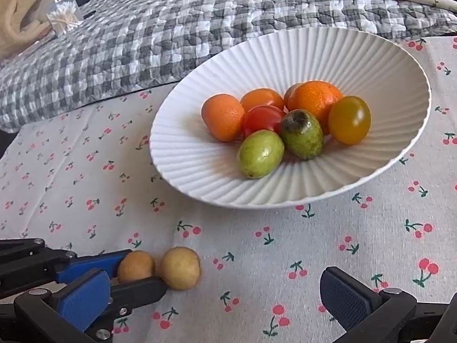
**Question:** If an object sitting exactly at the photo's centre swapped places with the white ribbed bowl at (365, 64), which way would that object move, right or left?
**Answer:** right

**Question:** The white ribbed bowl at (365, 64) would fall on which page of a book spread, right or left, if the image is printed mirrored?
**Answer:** left

